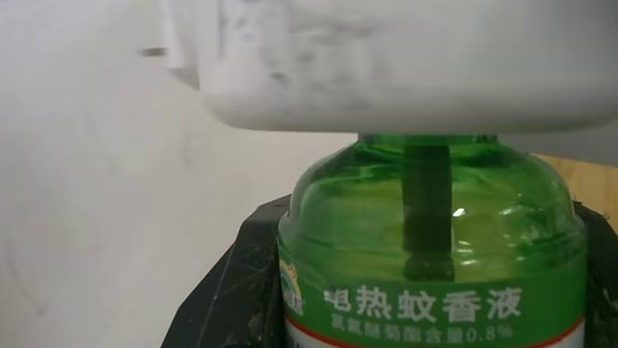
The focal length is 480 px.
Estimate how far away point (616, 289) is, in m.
0.063
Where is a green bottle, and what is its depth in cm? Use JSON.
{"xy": [460, 303], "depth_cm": 5.5}
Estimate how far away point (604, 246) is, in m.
0.073
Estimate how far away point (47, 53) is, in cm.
15.6
